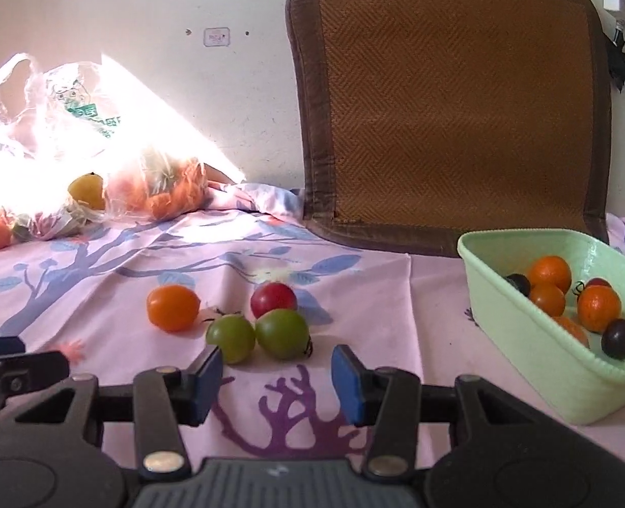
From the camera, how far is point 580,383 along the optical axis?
0.146 metres

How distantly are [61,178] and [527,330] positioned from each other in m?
0.491

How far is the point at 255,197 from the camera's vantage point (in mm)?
443

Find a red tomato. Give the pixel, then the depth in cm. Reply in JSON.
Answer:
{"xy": [273, 298], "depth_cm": 23.3}

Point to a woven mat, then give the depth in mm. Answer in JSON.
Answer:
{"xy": [447, 106], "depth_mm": 376}

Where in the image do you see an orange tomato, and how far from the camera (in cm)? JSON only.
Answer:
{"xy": [172, 307], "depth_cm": 22.1}

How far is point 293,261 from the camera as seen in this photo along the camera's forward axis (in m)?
0.326

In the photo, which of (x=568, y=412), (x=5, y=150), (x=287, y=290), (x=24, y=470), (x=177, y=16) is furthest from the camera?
(x=177, y=16)

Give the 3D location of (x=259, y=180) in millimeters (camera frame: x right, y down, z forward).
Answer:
(-66, -93, 476)

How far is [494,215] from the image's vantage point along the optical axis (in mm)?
407

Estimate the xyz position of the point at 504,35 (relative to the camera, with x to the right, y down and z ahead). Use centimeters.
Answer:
(21.5, -23.6, 32.6)

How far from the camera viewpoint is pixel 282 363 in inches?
8.22

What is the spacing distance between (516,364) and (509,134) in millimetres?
276

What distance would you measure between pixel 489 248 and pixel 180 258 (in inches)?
10.07

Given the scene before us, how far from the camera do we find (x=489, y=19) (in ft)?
1.054

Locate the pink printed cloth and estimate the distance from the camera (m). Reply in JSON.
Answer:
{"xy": [386, 294], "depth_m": 0.281}

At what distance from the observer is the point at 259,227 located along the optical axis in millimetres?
401

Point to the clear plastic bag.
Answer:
(44, 162)

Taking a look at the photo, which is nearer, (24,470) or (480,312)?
(24,470)

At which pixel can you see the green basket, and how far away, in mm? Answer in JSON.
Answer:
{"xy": [539, 360], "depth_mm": 178}

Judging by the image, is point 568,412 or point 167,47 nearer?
point 568,412

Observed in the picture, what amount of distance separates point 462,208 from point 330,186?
0.518 ft

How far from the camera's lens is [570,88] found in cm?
33.0
